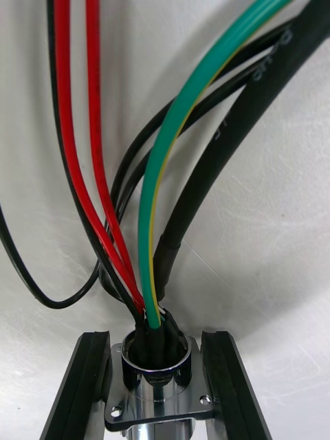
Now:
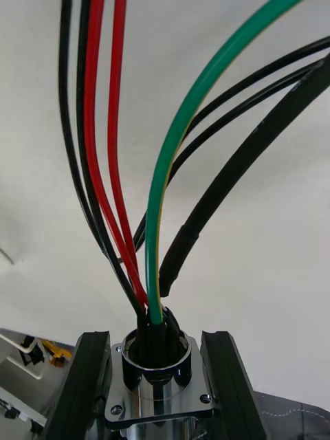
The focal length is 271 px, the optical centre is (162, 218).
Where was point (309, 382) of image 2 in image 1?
out of view
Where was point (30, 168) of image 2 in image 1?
out of view
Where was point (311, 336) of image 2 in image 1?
out of view
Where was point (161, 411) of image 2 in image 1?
moved
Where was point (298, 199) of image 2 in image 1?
hidden
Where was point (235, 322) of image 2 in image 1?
out of view
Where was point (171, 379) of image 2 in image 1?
moved
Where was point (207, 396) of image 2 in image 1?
moved
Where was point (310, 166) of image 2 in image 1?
hidden
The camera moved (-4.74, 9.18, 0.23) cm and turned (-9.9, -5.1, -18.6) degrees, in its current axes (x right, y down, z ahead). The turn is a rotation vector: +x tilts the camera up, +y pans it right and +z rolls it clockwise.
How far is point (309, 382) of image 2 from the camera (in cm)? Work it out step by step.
Same point in image 1: out of view, so can't triangulate
Estimated depth ≈ 23.3 cm
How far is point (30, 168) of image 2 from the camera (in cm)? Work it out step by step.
Same point in image 1: out of view, so can't triangulate
Estimated depth ≈ 20.8 cm
